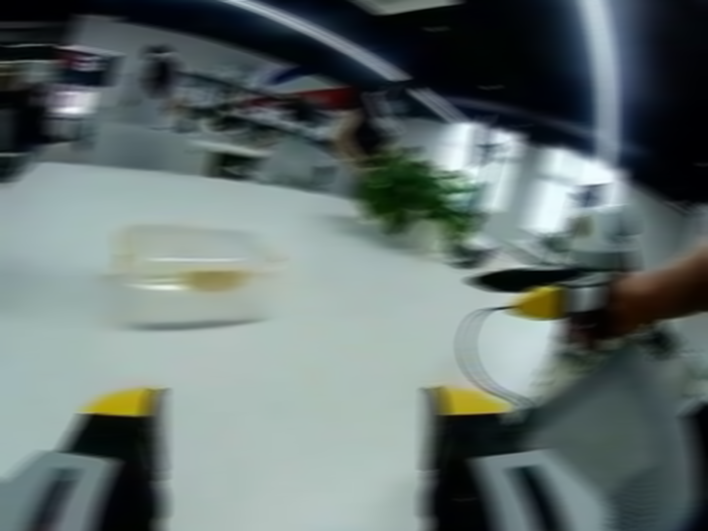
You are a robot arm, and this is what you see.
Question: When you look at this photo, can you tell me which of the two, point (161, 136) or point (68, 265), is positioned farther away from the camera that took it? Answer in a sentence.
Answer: Point (161, 136) is more distant.

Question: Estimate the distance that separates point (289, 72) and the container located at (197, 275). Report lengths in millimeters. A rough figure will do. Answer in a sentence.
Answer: It comes to 6057 mm.

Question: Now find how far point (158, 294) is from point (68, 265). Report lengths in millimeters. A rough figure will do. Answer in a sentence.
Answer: They're about 173 mm apart.

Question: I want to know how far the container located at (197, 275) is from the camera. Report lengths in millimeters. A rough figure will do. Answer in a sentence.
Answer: The camera is 269 mm from the container located at (197, 275).

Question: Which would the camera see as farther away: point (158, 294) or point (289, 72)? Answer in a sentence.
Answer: Point (289, 72), it's more distant.

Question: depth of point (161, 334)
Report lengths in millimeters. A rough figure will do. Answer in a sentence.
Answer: I'd estimate 261 mm.

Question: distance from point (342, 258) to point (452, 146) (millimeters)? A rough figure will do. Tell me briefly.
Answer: Roughly 5890 mm.

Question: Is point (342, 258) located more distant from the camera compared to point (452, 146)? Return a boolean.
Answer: false

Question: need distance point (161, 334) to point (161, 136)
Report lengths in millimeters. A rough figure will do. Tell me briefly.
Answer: approx 1003 mm

